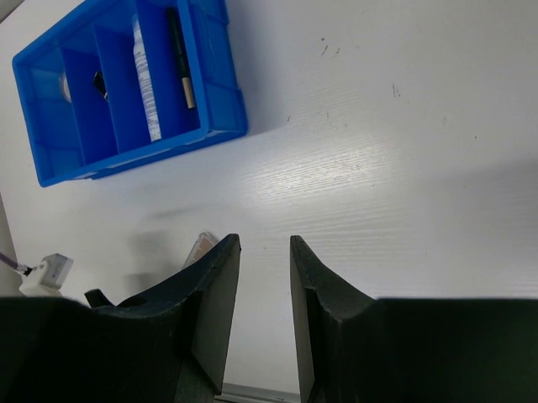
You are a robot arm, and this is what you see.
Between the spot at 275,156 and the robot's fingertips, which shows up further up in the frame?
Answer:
The spot at 275,156
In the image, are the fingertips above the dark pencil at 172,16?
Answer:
No
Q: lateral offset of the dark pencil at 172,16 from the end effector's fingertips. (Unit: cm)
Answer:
Left by 12.8cm
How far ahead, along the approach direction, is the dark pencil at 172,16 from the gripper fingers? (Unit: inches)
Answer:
14.2in
